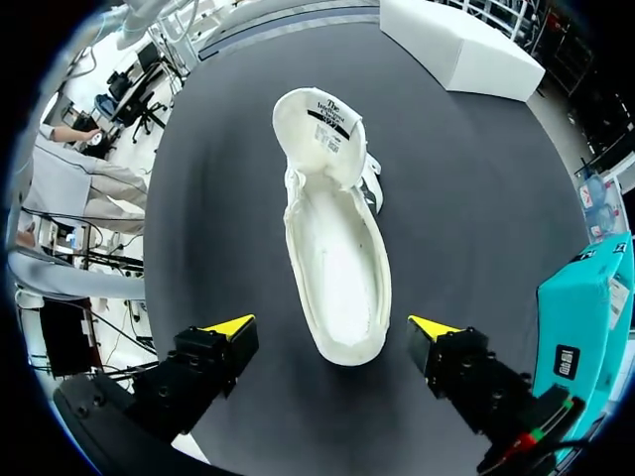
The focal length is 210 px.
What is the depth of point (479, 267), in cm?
22.7
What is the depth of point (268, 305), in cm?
24.8
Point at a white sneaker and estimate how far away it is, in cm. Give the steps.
Location: (320, 174)
Edge pixels: (286, 231), (375, 221)
Apparent span = √((375 - 286)² + (231 - 221)²) = 90 px
Real span ≈ 6.9 cm
Distance = focal length · real span / apparent span = 210 · 6.9 / 90 = 16.1 cm
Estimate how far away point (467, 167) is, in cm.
25.5
